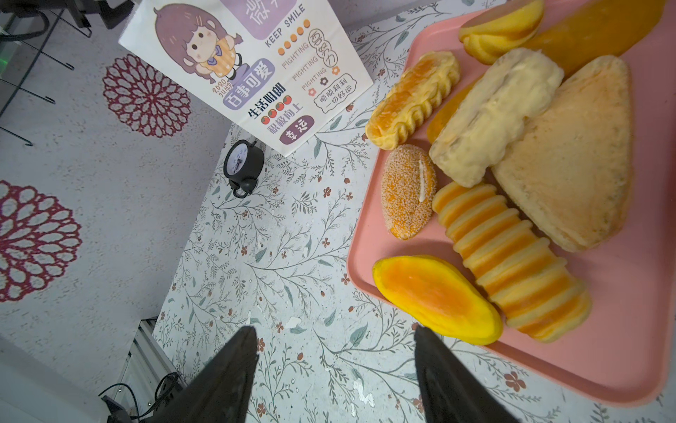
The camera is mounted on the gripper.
In camera coordinates, the pink tray at 603,359 has a depth of 18.3 centimeters.
In the real scene, the pink tray at 603,359 and the surface at 105,409 are separated by 52.1 centimeters, point to point.
The surface at 426,58 sits deeper in the scene than the surface at 159,16, by 5.4 centimeters.
